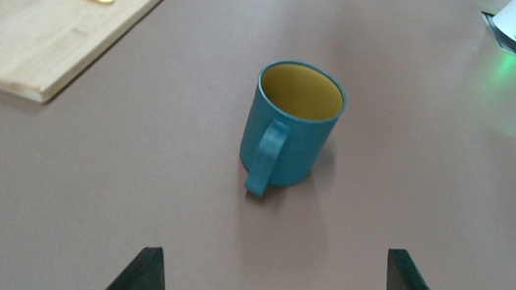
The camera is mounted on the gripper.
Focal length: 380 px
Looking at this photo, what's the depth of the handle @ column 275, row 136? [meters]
~0.303 m
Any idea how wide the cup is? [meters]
~0.072 m
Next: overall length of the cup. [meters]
~0.121 m
